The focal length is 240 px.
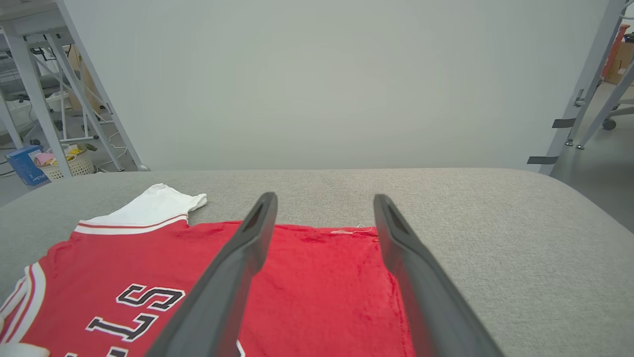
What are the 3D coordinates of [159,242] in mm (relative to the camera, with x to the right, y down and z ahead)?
(-195, 80, 298)

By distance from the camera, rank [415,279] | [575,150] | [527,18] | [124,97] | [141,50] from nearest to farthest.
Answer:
[415,279] → [527,18] → [141,50] → [124,97] → [575,150]

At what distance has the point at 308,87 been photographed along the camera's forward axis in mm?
573

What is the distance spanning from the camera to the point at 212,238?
0.975 ft

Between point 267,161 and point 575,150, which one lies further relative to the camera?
point 575,150

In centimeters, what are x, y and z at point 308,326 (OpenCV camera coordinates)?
(-0.7, 12.6, 20.5)

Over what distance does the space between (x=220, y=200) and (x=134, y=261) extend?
13.2 cm

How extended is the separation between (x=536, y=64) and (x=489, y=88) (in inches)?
3.61

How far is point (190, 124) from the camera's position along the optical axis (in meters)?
0.69

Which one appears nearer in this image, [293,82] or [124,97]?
[293,82]

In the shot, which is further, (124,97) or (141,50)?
(124,97)

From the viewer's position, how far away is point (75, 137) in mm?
1955

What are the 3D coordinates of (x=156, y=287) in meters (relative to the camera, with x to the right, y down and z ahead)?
(-0.164, 0.113, 0.245)

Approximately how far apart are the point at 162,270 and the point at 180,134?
56.3 centimetres

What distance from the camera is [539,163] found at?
56.8 centimetres

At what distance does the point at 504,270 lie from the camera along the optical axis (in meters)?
0.24

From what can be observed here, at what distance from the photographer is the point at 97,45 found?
611mm

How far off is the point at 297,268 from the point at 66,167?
1400 millimetres

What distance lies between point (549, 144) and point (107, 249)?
0.86 meters

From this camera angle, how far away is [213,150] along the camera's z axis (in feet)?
2.38

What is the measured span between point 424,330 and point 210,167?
2.609 ft

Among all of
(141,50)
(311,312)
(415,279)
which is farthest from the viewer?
(141,50)

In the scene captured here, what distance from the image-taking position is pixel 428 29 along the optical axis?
0.47 m
